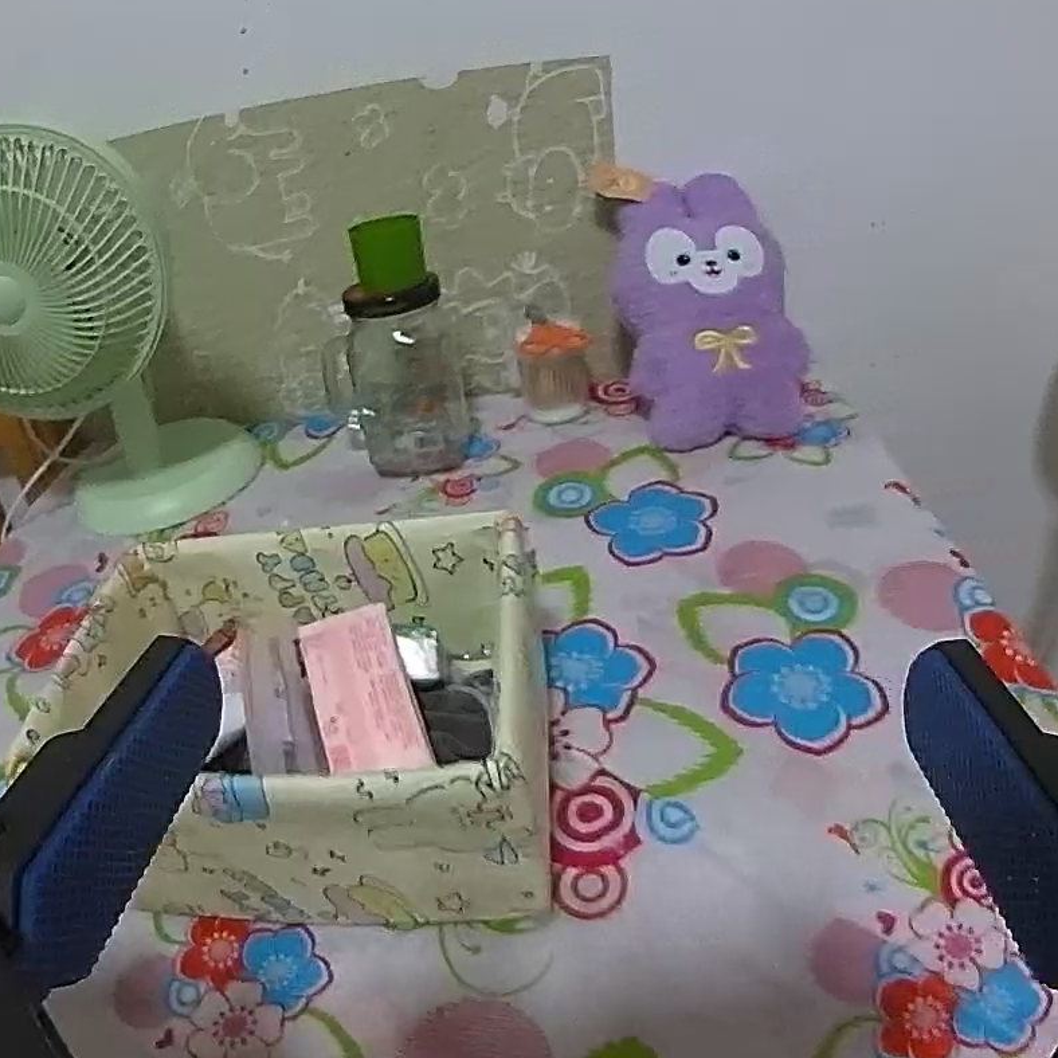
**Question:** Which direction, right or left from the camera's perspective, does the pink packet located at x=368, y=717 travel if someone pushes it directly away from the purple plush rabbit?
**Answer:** Left

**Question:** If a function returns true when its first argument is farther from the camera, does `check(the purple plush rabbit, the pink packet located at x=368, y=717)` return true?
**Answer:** Yes

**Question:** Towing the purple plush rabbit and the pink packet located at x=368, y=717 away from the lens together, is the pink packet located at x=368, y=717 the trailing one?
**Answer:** Yes

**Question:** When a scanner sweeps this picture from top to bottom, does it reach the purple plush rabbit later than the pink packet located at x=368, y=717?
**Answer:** No

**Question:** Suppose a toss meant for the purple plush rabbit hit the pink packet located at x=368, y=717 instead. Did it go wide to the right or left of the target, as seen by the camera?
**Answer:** Left

